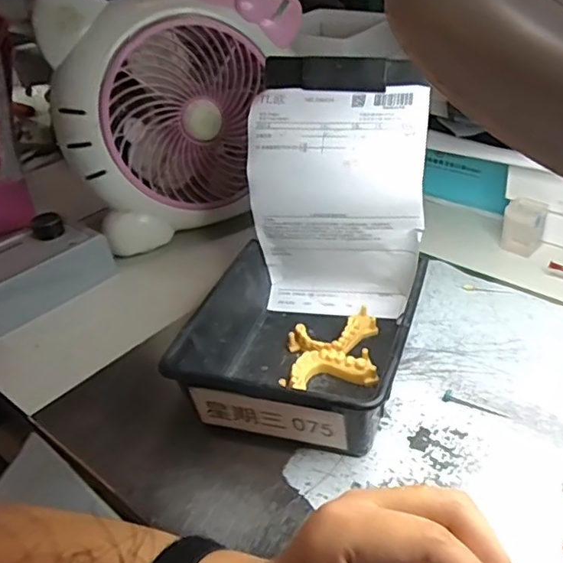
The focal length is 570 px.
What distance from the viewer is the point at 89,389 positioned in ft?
1.644

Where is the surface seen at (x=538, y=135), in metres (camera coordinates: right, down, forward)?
(0.081, -0.046, 0.174)

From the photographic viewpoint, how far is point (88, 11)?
57.6cm

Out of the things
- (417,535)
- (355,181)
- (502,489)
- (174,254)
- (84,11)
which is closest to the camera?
(417,535)

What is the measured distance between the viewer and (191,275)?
2.223 feet

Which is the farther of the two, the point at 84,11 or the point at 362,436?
the point at 84,11

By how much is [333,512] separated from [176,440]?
0.223 m

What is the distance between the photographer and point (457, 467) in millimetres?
378

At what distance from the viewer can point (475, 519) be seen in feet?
0.765

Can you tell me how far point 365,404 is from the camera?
0.354 m

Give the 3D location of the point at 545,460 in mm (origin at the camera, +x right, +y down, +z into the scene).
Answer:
(179, 122, 365)

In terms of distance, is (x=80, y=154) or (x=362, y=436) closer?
(x=362, y=436)

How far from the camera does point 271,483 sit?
39.3cm

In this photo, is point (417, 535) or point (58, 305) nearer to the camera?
point (417, 535)

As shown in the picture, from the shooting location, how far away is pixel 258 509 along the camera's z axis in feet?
1.239

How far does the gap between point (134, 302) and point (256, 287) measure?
7.33 inches

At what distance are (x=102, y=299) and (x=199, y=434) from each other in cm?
24.6

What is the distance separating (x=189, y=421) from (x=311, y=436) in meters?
0.108

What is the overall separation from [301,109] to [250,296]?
0.165 m

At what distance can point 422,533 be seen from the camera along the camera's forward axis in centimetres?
22.4

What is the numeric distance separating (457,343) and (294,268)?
165 mm

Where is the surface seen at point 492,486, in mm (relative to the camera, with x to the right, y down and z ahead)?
(140, 136, 359)

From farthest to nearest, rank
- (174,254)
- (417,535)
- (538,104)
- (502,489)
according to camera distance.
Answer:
(174,254) → (502,489) → (417,535) → (538,104)
